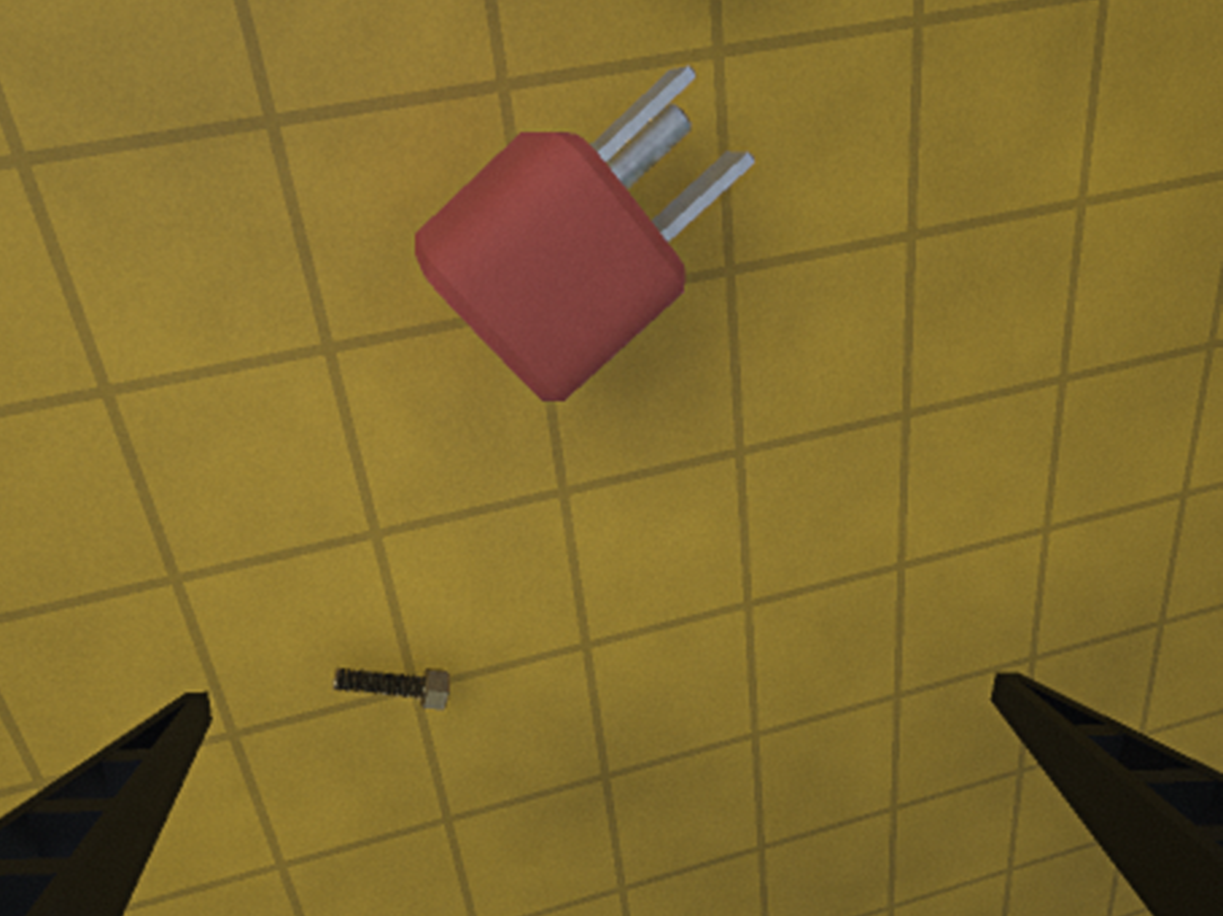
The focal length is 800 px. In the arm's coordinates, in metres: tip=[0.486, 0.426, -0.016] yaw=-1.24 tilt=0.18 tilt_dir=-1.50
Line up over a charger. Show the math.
Charger: at (569, 243)
Going straight down, the gripper lands at: (536, 537)
Offset right in the picture ≈ -0.002 m
Offset up in the picture ≈ 0.053 m
Picture right, in the arm's axes = (cos(yaw), sin(yaw)) = (cos(-1.24), sin(-1.24)) = (0.325, -0.946)
Picture up, in the arm's axes = (-sin(yaw), cos(yaw)) = (0.946, 0.325)
Move = offset right × picture right + offset up × picture up = -0.002 × (0.325, -0.946) + 0.053 × (0.946, 0.325) = (0.049, 0.019) m
Target = tip + move = (0.486, 0.426) + (0.049, 0.019) = (0.535, 0.445) m
Length of the move = √(0.049² + 0.019²) = 0.053 m
Already lined up (within 0.02 m)? 0.053 ≥ 0.02, so no
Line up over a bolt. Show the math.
Bolt: at (397, 685)
Going straight down, the gripper lands at: (536, 537)
Offset right in the picture ≈ -0.026 m
Offset up in the picture ≈ -0.023 m
Picture right, in the arm's axes = (cos(yaw), sin(yaw)) = (cos(-1.24), sin(-1.24)) = (0.325, -0.946)
Picture up, in the arm's axes = (-sin(yaw), cos(yaw)) = (0.946, 0.325)
Move = offset right × picture right + offset up × picture up = -0.026 × (0.325, -0.946) + (-0.023) × (0.946, 0.325) = (-0.030, 0.017) m
Target = tip + move = (0.486, 0.426) + (-0.030, 0.017) = (0.456, 0.443) m
Length of the move = √((-0.030)² + 0.017²) = 0.034 m
Already lined up (within 0.02 m)? 0.034 ≥ 0.02, so no
